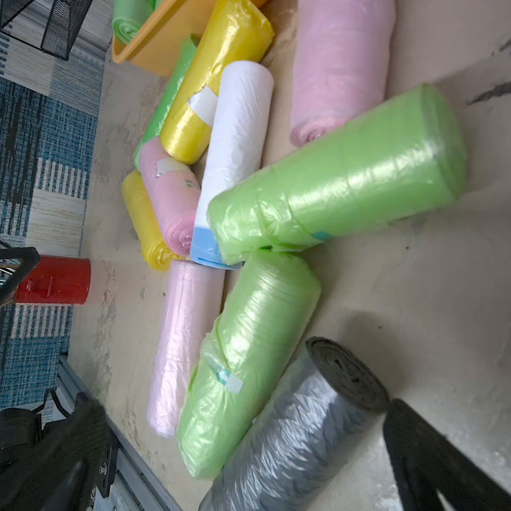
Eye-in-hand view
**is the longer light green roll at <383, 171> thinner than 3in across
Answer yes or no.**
yes

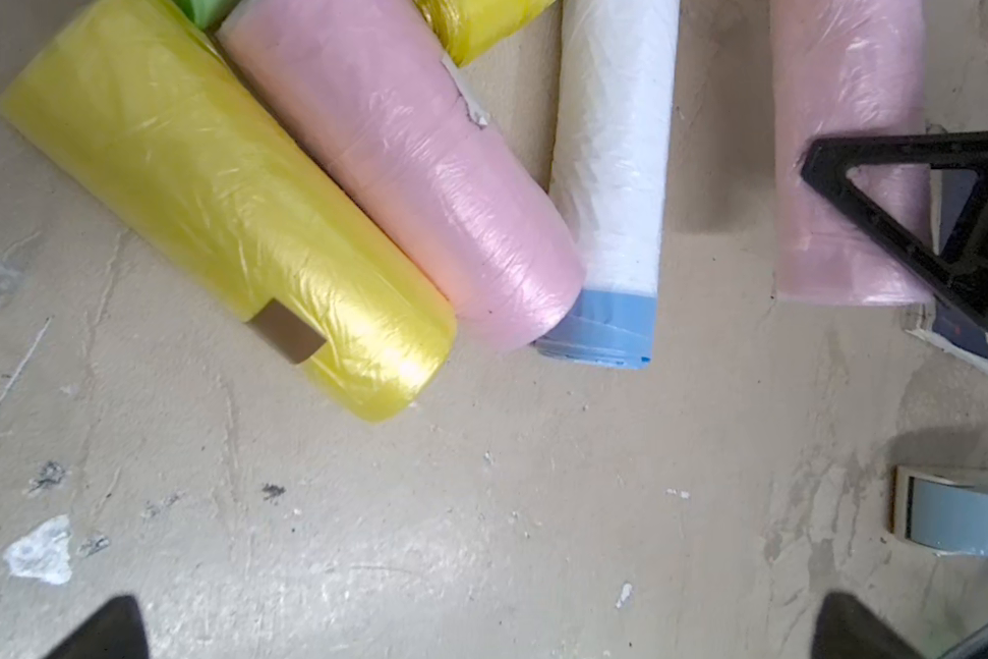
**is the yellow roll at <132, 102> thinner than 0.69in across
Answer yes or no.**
no

